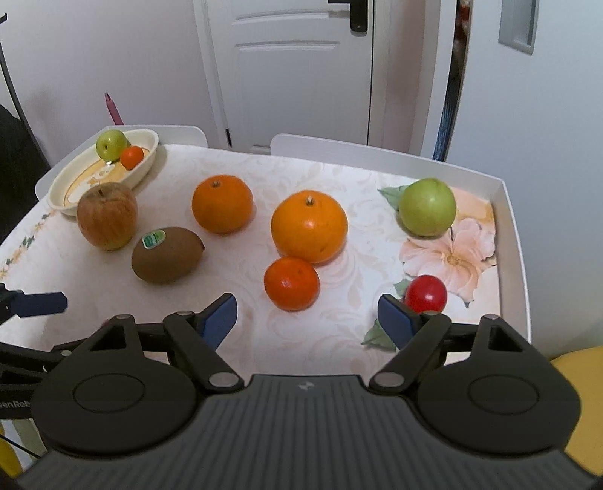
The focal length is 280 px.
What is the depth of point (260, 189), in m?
0.30
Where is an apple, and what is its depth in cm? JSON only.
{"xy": [107, 210], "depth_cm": 21.4}
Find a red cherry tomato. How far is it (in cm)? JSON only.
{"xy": [426, 293], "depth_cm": 18.0}
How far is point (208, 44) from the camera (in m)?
1.06
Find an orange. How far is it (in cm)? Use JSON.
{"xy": [222, 199], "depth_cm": 23.5}
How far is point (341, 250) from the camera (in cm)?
23.8
